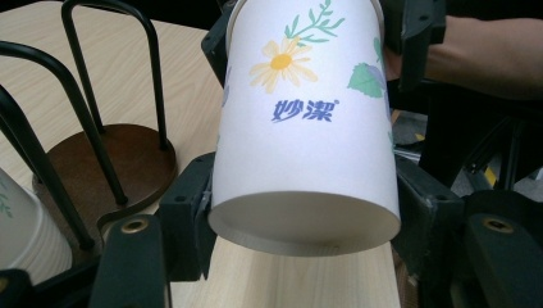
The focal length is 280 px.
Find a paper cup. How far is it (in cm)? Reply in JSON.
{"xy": [304, 202], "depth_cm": 5.7}
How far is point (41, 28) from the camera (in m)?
0.42
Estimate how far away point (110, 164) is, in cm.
18.1
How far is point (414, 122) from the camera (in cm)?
163.0
